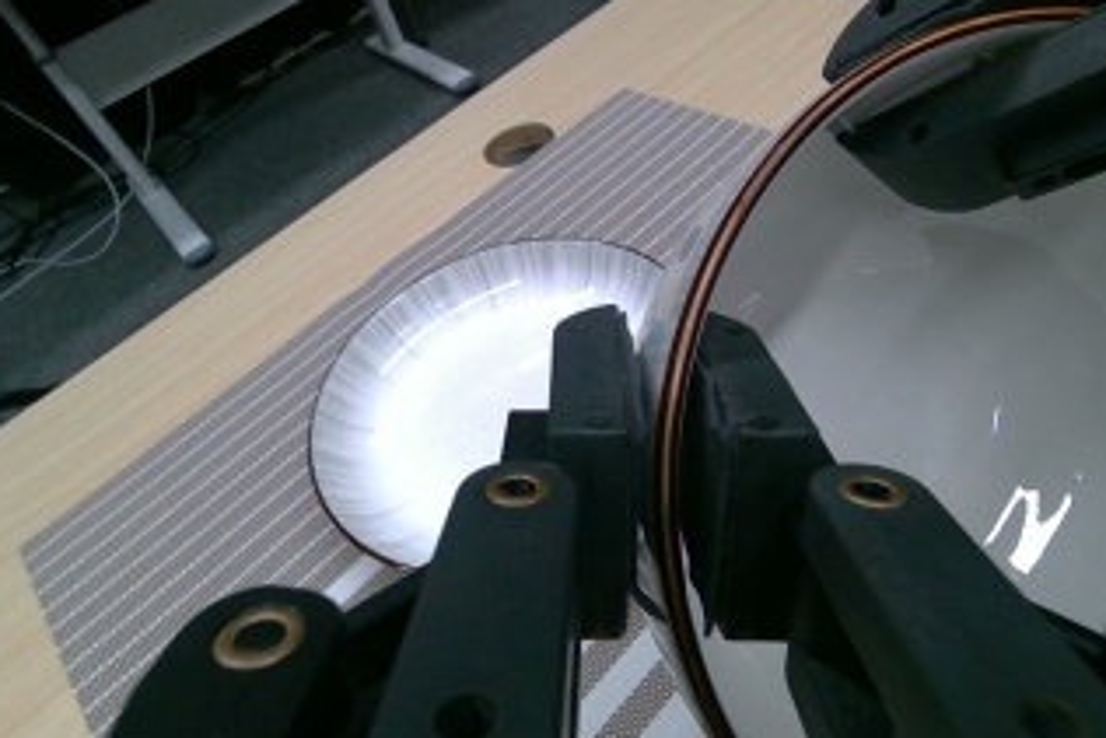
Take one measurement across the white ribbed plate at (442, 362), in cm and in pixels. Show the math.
True span ≈ 17.1 cm
Edges: (333, 511), (573, 243)
Apparent span = √((573 - 333)² + (511 - 243)²) = 360 px
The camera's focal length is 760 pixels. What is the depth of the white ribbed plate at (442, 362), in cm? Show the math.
Distance = focal length × true span / apparent span = 760 × 17.1 / 360 = 36.1 cm
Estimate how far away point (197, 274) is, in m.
1.625
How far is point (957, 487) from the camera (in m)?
0.152
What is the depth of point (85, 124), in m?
1.665
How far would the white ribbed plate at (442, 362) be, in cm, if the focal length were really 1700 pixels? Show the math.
Distance = focal length × true span / apparent span = 1700 × 17.1 / 360 = 80.8 cm
